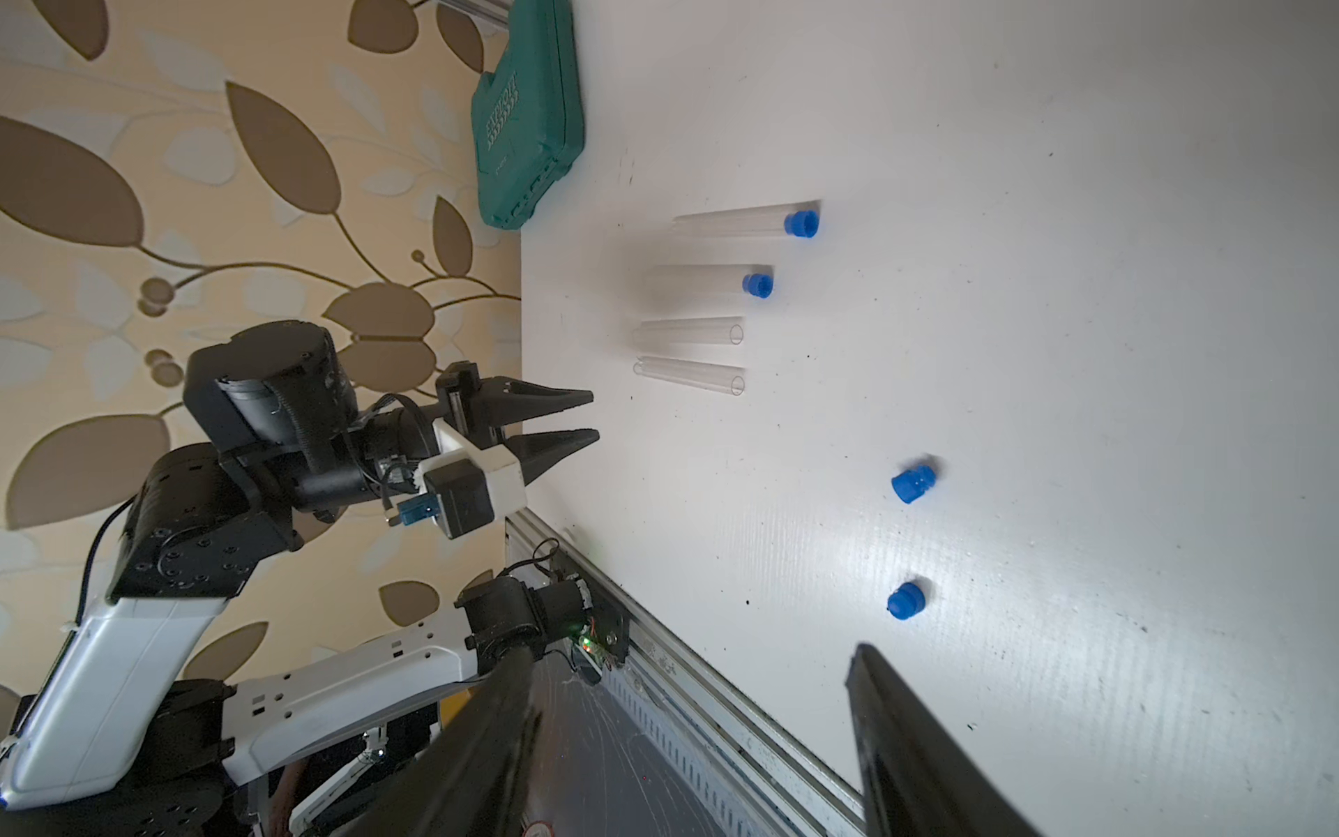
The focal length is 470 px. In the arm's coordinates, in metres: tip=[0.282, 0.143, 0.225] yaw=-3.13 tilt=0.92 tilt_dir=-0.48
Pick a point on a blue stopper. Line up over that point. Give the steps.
Blue stopper: pixel (913, 480)
Where the gripper would land: (1012, 495)
Gap right in the picture ~ -0.044 m
Gap up in the picture ~ 0.001 m
Picture right, in the arm's axes = (cos(yaw), sin(yaw)) = (cos(-3.13), sin(-3.13)) = (-1.000, -0.012)
Picture up, in the arm's axes = (-sin(yaw), cos(yaw)) = (0.012, -1.000)
Move = gap right * picture right + gap up * picture up = -0.044 * (-1.000, -0.012) + 0.001 * (0.012, -1.000) = (0.044, 0.000) m
Target = tip + move = (0.282, 0.143) + (0.044, 0.000) = (0.326, 0.143) m
Length of the move = sqrt(0.044**2 + 0.000**2) = 0.044 m
Lined up already (within 0.02 m)? 0.044 >= 0.02, so no
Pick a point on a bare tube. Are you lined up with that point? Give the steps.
Bare tube: pixel (708, 376)
Where the gripper would land: (1012, 495)
Gap right in the picture ~ -0.220 m
Gap up in the picture ~ 0.054 m
Picture right, in the arm's axes = (cos(yaw), sin(yaw)) = (cos(-3.13), sin(-3.13)) = (-1.000, -0.012)
Picture up, in the arm's axes = (-sin(yaw), cos(yaw)) = (0.012, -1.000)
Move = gap right * picture right + gap up * picture up = -0.220 * (-1.000, -0.012) + 0.054 * (0.012, -1.000) = (0.221, -0.051) m
Target = tip + move = (0.282, 0.143) + (0.221, -0.051) = (0.503, 0.092) m
Length of the move = sqrt(0.221**2 + (-0.051)**2) = 0.227 m
Lined up (within 0.02 m)? 0.227 >= 0.02, so no
